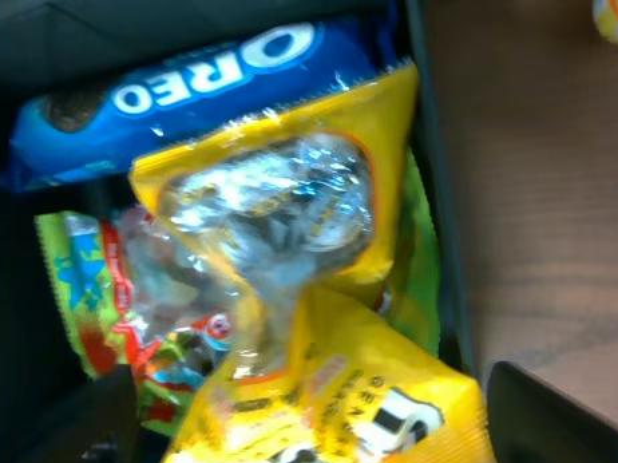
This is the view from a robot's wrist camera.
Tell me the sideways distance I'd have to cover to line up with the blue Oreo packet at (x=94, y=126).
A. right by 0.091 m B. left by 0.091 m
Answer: B.
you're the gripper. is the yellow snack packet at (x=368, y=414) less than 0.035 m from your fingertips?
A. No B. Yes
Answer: A.
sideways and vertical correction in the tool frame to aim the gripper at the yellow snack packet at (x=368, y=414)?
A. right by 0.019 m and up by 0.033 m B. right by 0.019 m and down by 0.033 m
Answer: B.
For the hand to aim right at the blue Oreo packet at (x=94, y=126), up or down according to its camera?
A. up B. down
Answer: A.
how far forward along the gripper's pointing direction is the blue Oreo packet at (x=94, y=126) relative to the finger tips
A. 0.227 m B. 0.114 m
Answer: B.
